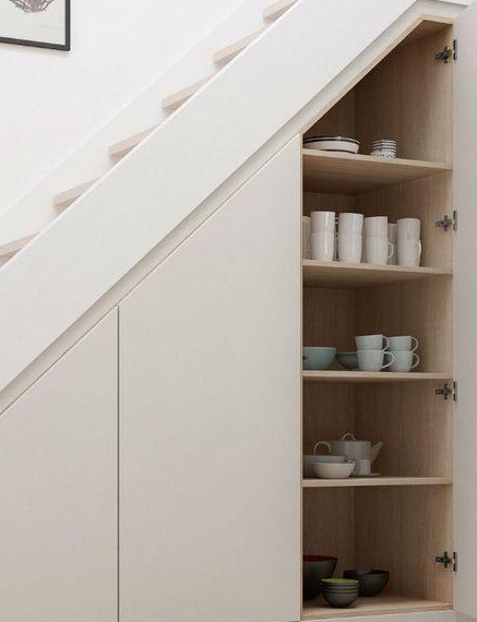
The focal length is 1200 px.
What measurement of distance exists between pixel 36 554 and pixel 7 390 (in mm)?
415

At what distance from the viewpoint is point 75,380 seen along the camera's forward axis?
3.06m

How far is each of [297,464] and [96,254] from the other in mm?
811

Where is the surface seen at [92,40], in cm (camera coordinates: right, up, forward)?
(-49, 90, 404)

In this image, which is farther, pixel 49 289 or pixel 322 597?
pixel 322 597

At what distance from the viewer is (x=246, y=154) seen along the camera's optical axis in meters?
3.29

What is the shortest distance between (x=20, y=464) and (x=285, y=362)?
79cm

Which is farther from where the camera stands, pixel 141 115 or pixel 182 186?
pixel 141 115

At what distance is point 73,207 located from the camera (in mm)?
3058

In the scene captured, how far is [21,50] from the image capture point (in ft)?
12.9

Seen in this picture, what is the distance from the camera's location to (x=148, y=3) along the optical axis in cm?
414

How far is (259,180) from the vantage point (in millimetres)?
3325

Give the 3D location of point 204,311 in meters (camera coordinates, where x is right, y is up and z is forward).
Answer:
(-0.09, 0.00, 3.23)

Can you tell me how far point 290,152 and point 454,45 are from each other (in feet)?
2.18

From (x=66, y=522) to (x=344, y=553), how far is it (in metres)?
1.33

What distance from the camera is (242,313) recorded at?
3.28 meters

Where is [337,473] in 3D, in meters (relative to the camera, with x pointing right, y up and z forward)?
(0.29, -0.47, 3.51)

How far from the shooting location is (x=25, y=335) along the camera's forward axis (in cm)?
300

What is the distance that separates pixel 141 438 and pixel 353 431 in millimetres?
1170

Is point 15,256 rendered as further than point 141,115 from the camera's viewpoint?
No

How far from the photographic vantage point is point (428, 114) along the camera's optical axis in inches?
148
